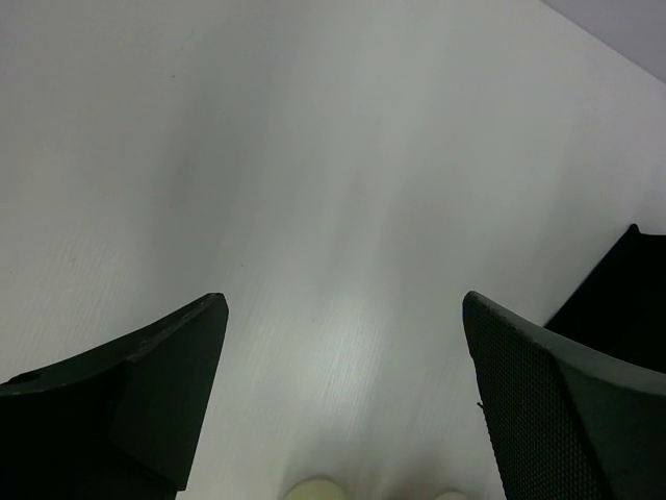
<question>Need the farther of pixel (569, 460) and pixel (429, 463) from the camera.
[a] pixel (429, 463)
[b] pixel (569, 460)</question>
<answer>[a]</answer>
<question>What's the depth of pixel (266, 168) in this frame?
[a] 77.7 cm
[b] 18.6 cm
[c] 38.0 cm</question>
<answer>[c]</answer>
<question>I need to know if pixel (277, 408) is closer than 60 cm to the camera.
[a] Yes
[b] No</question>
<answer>[a]</answer>
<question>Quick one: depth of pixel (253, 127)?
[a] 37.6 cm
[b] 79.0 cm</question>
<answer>[a]</answer>
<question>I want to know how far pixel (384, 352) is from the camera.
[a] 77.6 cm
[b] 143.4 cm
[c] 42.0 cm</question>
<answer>[c]</answer>
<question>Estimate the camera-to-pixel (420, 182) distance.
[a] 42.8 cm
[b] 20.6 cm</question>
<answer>[a]</answer>
